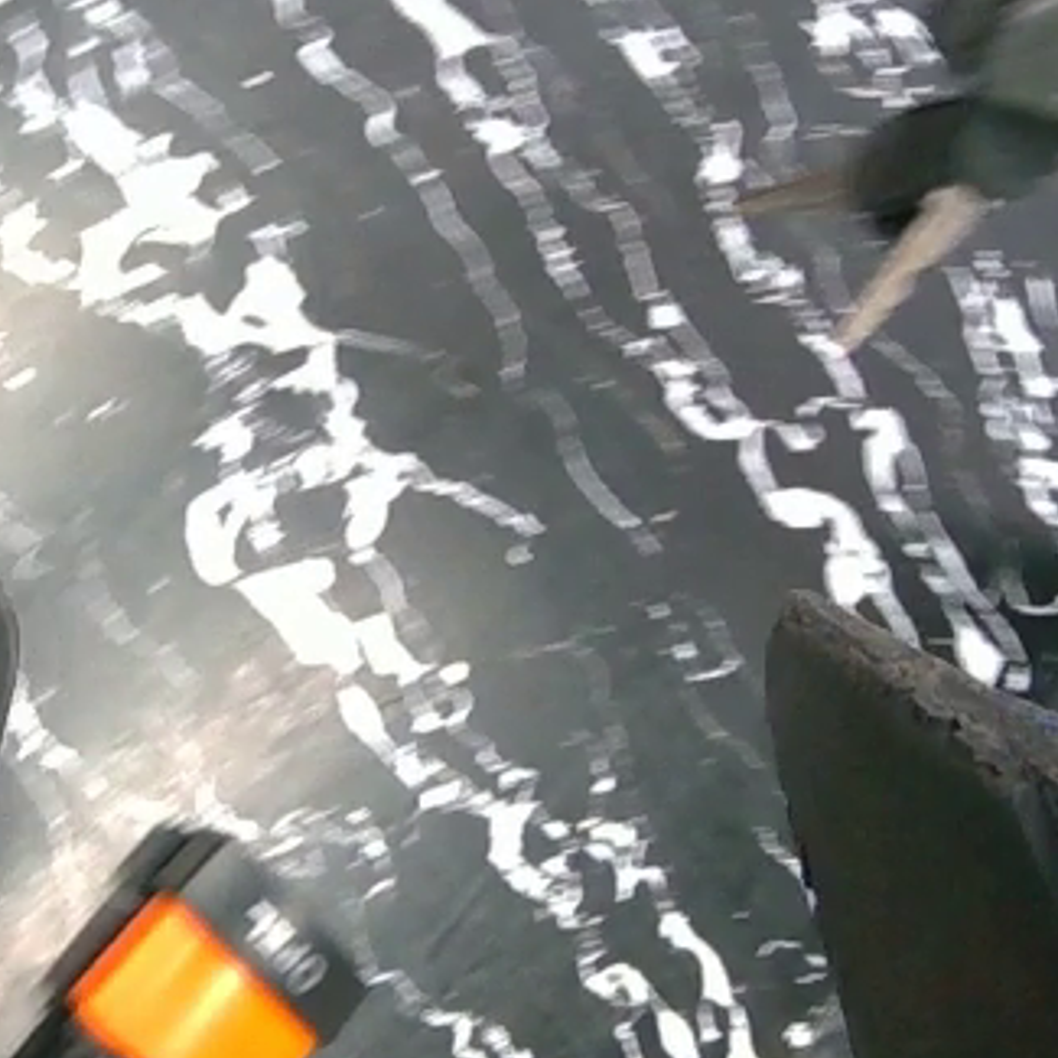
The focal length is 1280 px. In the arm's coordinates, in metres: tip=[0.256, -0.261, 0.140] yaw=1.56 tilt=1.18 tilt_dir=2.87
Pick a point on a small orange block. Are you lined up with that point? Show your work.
Small orange block: pixel (170, 1001)
Where the gripper would land if lowered straight down: (52, 678)
Error right in the image ≈ 0.020 m
Error up in the image ≈ -0.060 m
Image right, in the arm's axes = (cos(yaw), sin(yaw)) = (cos(1.56), sin(1.56)) = (0.011, 1.000)
Image up, in the arm's axes = (-sin(yaw), cos(yaw)) = (-1.000, 0.011)
Move = error right · image right + error up · image up = 0.020 · (0.011, 1.000) + (-0.060) · (-1.000, 0.011) = (0.060, 0.019) m
Target = tip + move = (0.256, -0.261) + (0.060, 0.019) = (0.316, -0.242) m
Length of the move = √(0.060² + 0.019²) = 0.063 m
Lined up (within 0.02 m)? 0.063 ≥ 0.02, so no
